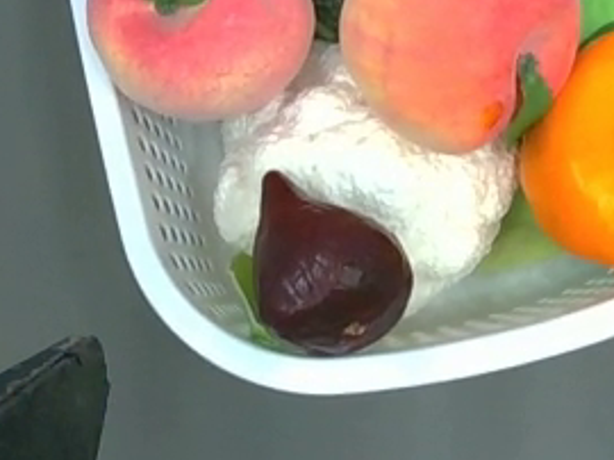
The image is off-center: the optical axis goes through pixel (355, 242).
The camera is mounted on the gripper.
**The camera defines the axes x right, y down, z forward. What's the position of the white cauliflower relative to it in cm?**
[0.4, -2.8, 31.2]

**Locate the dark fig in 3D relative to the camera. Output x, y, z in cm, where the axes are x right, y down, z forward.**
[-0.9, 0.8, 28.5]

